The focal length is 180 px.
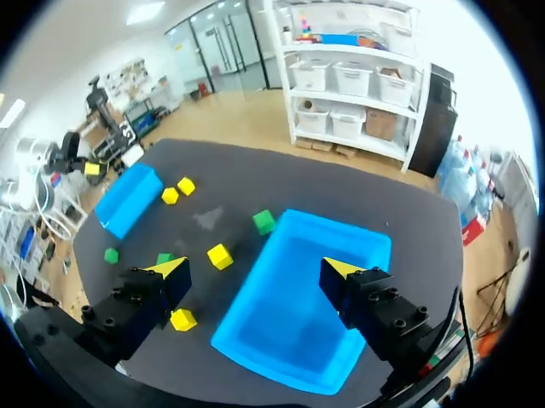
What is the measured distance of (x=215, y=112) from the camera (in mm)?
2702

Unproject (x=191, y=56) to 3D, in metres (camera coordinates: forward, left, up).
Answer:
(2.864, 1.864, 3.501)

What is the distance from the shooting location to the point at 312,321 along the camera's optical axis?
0.730ft

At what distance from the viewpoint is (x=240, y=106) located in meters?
2.65

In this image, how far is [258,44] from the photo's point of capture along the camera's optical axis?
2.30 m

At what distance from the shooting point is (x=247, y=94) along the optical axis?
3.07m

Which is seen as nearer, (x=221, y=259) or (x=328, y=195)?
(x=221, y=259)

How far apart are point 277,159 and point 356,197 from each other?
0.22 metres

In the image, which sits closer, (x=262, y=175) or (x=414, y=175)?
(x=262, y=175)

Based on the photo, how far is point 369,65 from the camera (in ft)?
3.41

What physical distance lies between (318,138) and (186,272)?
160.4cm

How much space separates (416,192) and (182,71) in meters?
5.25

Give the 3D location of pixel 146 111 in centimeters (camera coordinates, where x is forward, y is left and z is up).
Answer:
(319.7, 308.6, 228.9)

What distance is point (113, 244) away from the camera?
37.6 centimetres

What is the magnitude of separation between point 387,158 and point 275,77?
261.5 cm

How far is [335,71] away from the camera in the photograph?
975mm

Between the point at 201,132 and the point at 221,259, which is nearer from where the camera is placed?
the point at 221,259

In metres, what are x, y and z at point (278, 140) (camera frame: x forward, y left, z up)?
(1.815, -0.067, 0.671)

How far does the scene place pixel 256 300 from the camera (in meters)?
0.25

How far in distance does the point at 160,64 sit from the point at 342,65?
4515 millimetres

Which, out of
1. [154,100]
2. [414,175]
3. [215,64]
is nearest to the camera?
[414,175]

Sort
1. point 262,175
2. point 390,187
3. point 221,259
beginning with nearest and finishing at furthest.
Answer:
1. point 221,259
2. point 390,187
3. point 262,175

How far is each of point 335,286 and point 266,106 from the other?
2.81 m
